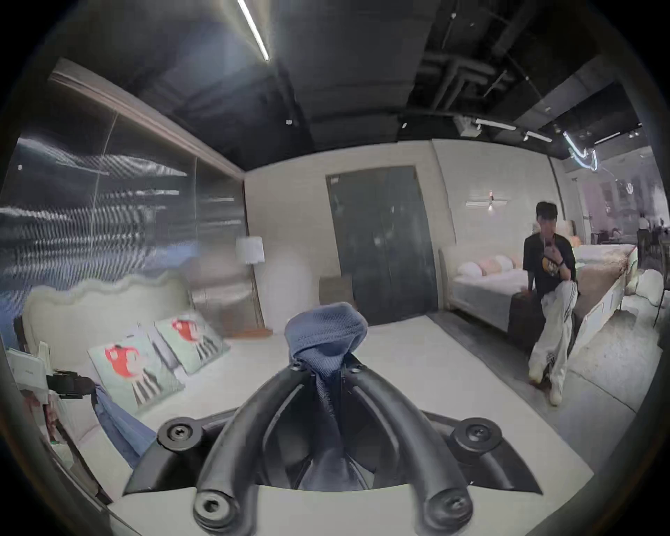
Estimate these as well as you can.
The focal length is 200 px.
* **farther of the spot at pixel (387,186) and the spot at pixel (306,121):** The spot at pixel (387,186).
* **the spot at pixel (443,161) or the spot at pixel (220,196) farther away:** The spot at pixel (443,161).
* **depth reading for the spot at pixel (494,362):** 1.18 meters.
